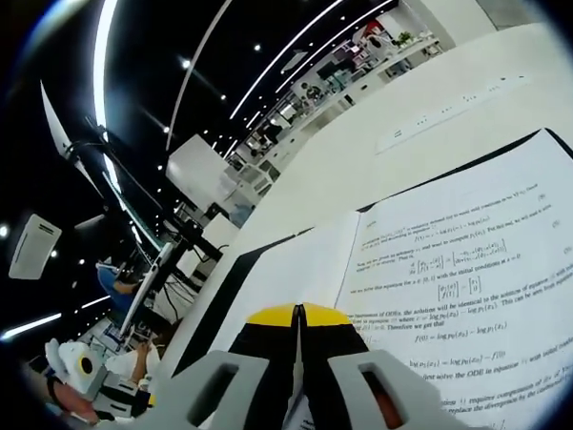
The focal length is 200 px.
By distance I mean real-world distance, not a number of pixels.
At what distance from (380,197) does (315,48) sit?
21.032ft

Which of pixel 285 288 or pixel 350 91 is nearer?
pixel 285 288

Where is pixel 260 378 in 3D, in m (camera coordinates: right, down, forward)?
(-0.008, 0.049, 0.046)

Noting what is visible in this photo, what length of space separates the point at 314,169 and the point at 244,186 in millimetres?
3140

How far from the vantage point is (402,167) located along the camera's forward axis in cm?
19.9

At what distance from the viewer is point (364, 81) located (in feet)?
5.683

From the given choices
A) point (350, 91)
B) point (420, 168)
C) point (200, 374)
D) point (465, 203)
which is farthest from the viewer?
point (350, 91)

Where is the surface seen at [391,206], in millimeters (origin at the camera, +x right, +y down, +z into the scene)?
(91, -8, 158)

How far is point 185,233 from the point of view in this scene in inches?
19.84

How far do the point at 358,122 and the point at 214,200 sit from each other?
160.74 inches

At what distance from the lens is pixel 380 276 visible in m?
0.119

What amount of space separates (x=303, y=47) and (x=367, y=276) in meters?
6.392

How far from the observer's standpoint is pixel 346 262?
158 millimetres

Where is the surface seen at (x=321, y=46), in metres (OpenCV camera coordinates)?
(0.953, -4.942, 4.285)

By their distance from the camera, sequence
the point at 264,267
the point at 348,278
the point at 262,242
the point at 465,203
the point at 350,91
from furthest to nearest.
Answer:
the point at 350,91 > the point at 262,242 > the point at 264,267 > the point at 348,278 > the point at 465,203

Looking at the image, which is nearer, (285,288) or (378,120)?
(285,288)

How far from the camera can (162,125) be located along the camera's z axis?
10.390ft

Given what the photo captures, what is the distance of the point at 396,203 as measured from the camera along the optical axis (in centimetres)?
15.5

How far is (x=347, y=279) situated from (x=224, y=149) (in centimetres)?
587.3

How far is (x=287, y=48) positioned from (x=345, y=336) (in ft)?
18.576

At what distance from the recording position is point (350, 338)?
2.70 inches

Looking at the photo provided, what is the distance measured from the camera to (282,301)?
187 mm

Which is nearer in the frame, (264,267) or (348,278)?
(348,278)
